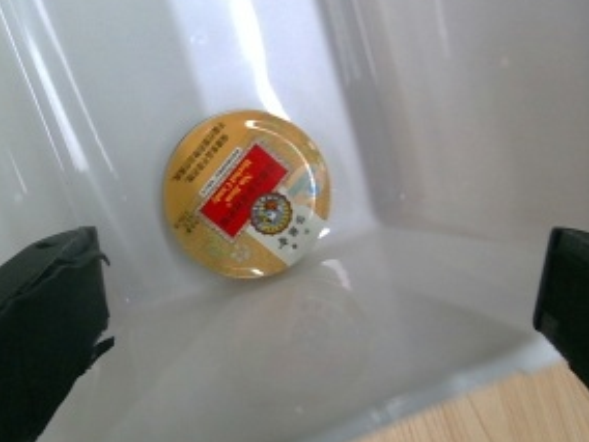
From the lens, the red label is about 199 mm away.
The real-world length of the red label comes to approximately 38 mm.
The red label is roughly 15 mm across.
